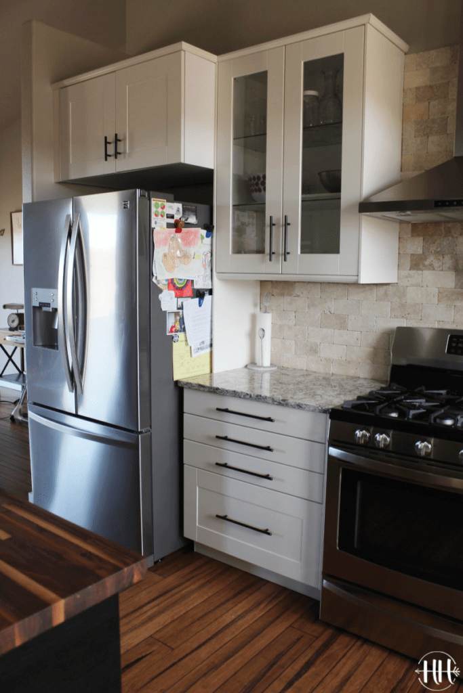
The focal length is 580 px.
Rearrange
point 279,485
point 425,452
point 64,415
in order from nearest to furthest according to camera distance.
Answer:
point 425,452 → point 279,485 → point 64,415

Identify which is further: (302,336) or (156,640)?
(302,336)

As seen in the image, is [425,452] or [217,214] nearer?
[425,452]

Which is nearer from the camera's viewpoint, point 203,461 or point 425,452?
point 425,452

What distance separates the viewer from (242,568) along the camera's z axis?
274 centimetres

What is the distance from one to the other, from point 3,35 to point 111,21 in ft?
4.80

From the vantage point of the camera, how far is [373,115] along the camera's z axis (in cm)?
242

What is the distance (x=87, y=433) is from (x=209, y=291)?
0.93m

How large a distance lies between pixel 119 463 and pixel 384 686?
1.42m

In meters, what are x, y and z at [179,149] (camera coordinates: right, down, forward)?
(-0.24, -0.91, 2.67)

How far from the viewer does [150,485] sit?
271cm

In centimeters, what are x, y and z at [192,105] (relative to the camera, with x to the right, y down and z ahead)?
(-18, -111, 268)

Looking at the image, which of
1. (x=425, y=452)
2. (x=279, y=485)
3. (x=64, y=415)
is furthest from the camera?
(x=64, y=415)

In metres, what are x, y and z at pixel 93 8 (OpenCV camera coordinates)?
(-0.94, -2.30, 3.96)

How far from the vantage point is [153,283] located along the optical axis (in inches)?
103

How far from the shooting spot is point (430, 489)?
1.98 m

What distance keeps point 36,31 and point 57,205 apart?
3.54 ft

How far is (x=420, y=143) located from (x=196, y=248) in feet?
3.70

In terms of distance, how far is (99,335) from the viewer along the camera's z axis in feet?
8.97

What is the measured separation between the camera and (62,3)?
4.09m

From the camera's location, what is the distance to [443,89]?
2527 mm

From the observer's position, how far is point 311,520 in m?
2.37

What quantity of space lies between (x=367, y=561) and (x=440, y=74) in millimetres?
2059
